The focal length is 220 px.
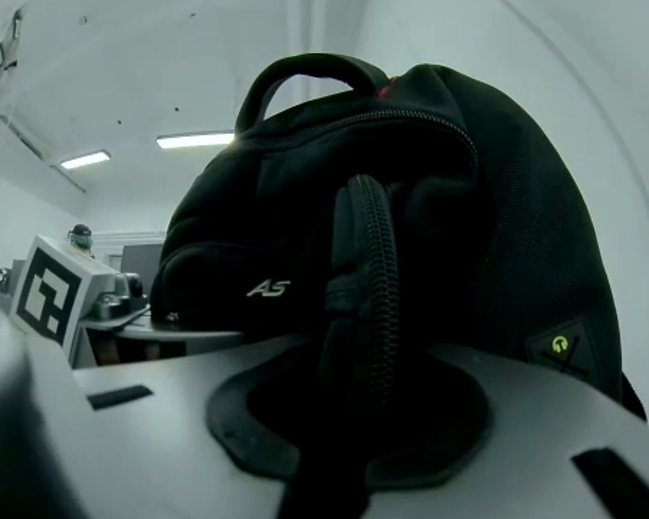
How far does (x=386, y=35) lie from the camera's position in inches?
24.46

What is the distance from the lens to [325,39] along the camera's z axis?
114.2 centimetres

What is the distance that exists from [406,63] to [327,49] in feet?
4.180

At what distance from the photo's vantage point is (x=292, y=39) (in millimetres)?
1094

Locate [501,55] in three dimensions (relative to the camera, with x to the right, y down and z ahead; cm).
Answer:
(28.6, -33.4, 18.9)

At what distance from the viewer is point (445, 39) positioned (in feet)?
0.999

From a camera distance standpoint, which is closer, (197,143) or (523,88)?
(523,88)

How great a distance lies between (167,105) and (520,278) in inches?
138.91

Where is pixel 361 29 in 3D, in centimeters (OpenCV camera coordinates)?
(19.4, -151.9, 95.4)

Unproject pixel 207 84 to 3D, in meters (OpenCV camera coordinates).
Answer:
(-1.427, -1.937, 1.906)

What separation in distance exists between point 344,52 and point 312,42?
1.604 feet

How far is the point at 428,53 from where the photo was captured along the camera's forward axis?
15.21 inches

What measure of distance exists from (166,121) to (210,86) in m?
0.961

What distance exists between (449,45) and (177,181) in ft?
12.644

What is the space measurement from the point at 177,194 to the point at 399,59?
3.698 metres

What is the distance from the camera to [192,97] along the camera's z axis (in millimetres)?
2050

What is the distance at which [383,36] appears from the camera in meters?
0.654

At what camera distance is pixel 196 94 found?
2.020 metres

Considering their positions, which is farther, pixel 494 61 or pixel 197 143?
pixel 197 143

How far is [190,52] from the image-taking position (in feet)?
4.827
